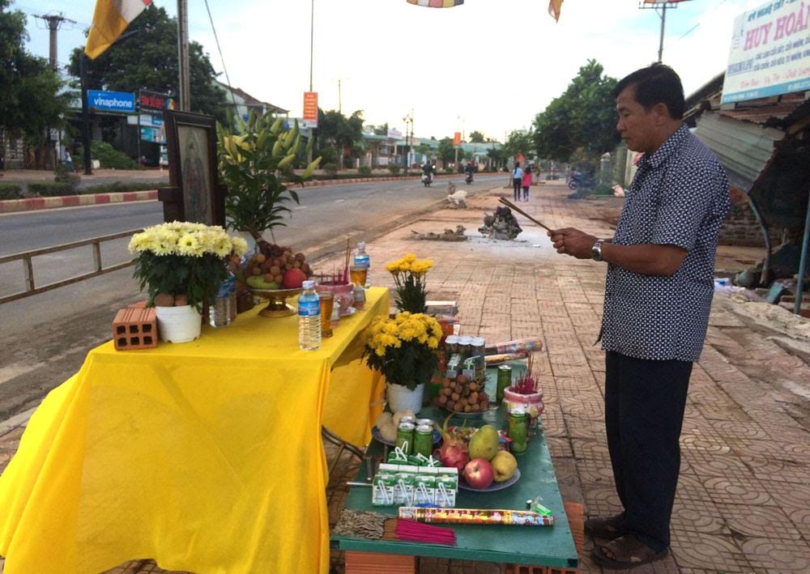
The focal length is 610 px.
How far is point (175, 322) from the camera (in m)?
2.328
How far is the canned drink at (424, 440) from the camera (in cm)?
247.9
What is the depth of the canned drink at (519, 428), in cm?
268.6
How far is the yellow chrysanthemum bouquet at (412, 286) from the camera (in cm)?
362.5
